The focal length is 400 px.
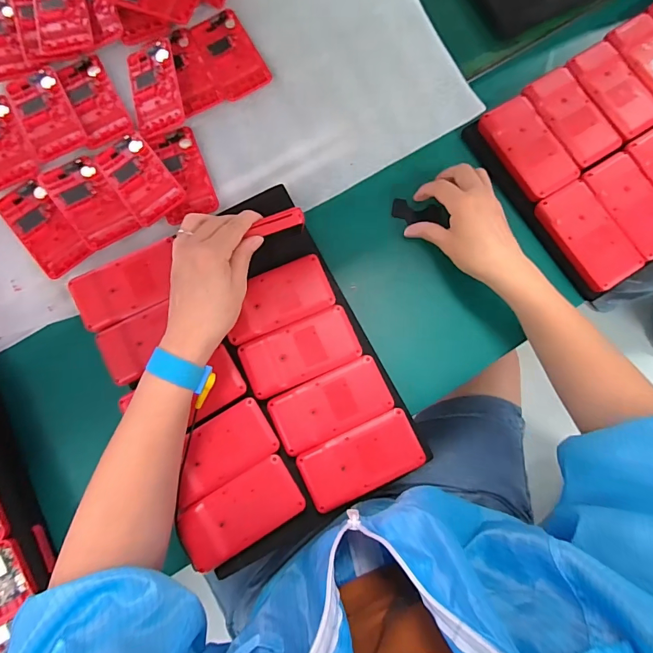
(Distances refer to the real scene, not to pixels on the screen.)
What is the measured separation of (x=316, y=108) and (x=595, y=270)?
1.202 feet

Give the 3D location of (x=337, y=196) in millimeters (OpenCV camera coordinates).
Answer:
(13, -149, 463)

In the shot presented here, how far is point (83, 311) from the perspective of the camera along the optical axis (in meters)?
0.417

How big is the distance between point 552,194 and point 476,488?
401 mm

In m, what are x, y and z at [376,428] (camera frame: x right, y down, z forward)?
(0.051, 0.104, 0.409)

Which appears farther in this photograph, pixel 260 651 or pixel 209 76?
pixel 209 76

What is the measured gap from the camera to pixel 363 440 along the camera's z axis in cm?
40.7

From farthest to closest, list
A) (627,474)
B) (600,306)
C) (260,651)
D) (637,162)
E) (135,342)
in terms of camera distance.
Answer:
1. (600,306)
2. (637,162)
3. (135,342)
4. (627,474)
5. (260,651)

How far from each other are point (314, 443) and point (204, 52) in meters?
0.484

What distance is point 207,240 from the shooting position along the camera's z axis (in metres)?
0.356

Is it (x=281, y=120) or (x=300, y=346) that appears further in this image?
(x=281, y=120)

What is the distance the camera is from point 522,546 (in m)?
0.290

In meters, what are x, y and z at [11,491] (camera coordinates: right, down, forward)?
(-0.308, 0.161, 0.395)

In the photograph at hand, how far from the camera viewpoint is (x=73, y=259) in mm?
440

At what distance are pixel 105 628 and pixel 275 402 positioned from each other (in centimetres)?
21.1

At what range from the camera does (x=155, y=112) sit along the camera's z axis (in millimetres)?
479

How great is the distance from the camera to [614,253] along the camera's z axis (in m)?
0.443

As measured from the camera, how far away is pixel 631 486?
300 millimetres

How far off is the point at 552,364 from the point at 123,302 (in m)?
0.450

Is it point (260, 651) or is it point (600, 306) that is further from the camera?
point (600, 306)

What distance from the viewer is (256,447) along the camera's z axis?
15.97 inches

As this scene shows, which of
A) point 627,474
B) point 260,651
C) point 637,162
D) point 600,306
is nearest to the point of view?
point 260,651

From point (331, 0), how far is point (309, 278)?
0.340m
